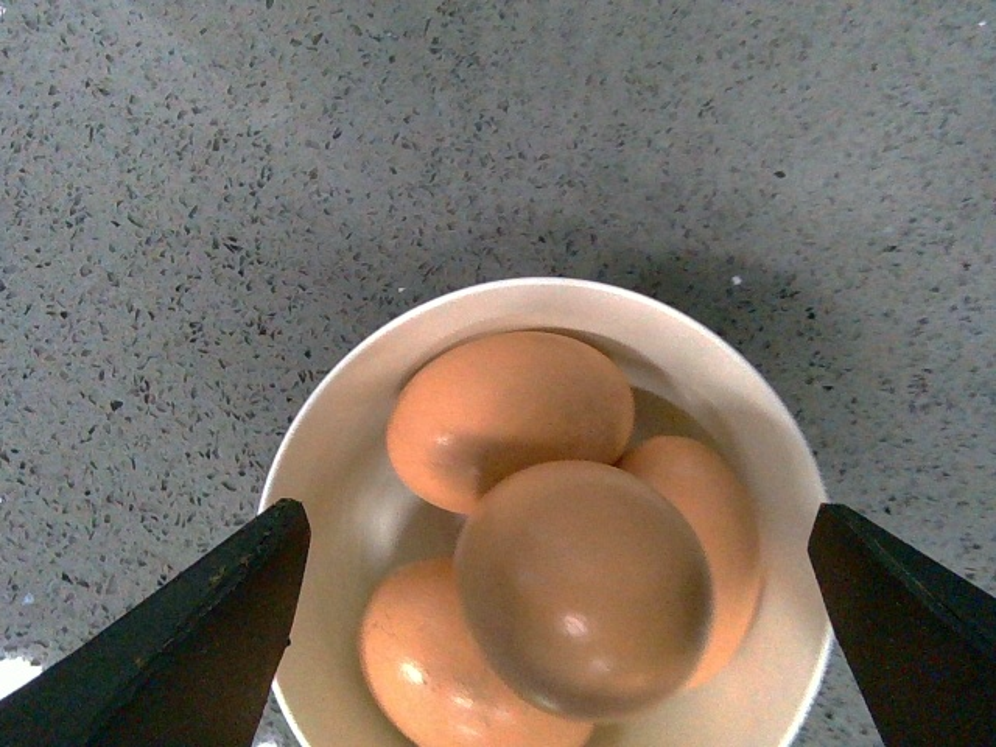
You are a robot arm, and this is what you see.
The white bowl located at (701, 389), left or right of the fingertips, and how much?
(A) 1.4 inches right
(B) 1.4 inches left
(A) 1.4 inches right
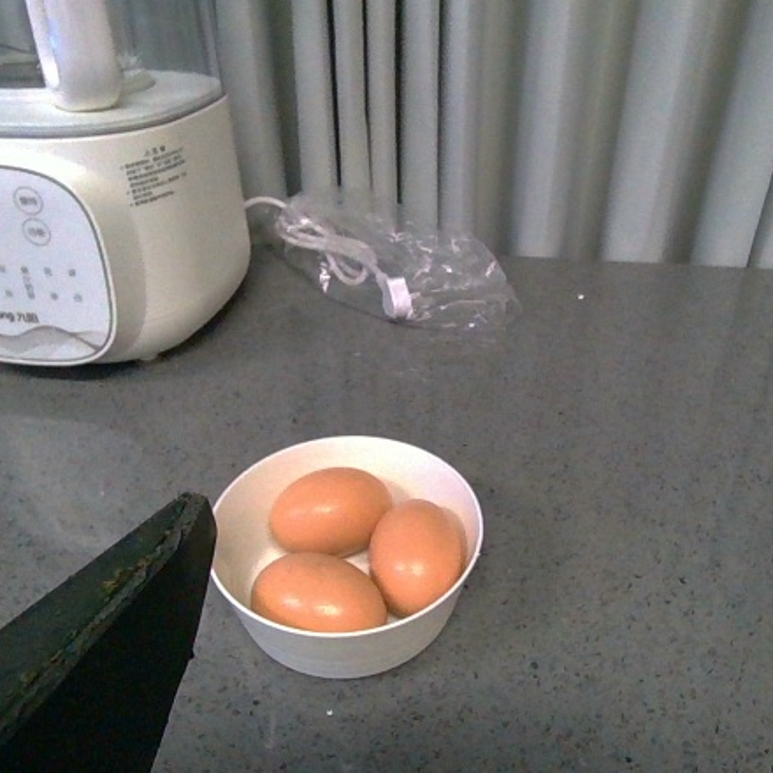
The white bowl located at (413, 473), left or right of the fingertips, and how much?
0.6 inches left.
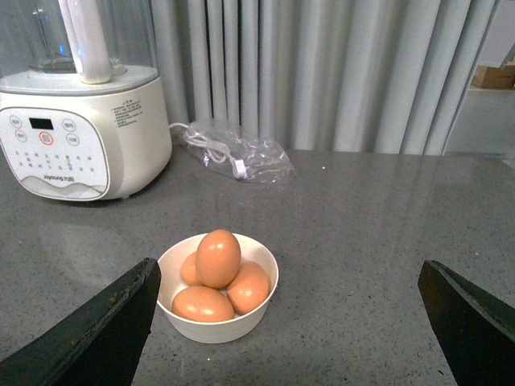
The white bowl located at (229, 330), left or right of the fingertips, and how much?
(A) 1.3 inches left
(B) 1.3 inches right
(A) 1.3 inches left
